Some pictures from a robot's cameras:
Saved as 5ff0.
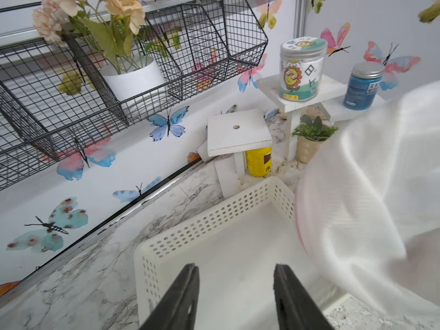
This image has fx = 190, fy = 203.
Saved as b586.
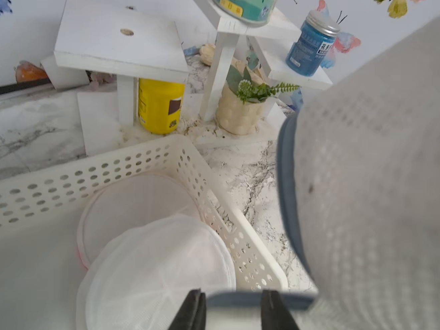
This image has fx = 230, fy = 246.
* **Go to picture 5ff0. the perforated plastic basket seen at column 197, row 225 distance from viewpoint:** 40.6 centimeters
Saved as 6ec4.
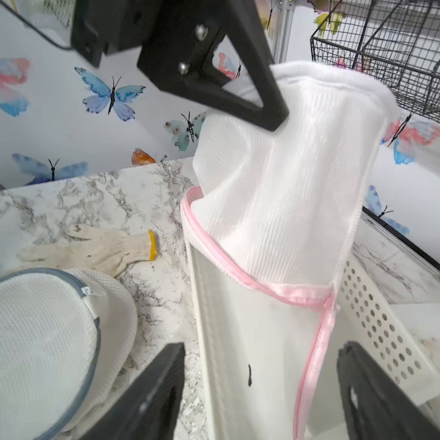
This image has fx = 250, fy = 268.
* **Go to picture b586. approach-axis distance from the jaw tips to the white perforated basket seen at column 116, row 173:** 20.9 centimeters
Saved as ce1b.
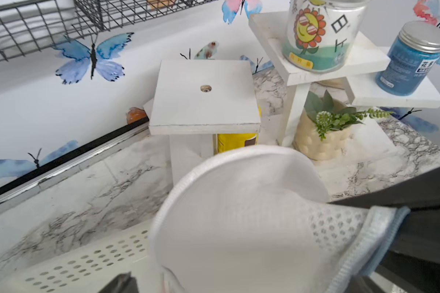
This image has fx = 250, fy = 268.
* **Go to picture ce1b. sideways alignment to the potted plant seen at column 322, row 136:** 14.4 centimeters to the right
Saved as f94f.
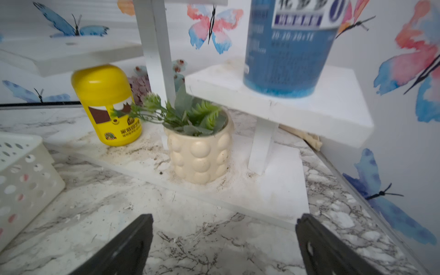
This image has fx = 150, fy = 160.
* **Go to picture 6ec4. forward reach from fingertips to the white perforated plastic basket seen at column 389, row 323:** 17.2 centimeters
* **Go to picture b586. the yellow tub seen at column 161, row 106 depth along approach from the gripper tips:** 30.9 centimeters
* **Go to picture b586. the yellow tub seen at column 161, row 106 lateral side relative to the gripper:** left
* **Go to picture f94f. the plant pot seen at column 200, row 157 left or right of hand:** left
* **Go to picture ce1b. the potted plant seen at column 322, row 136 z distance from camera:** 43.1 centimeters
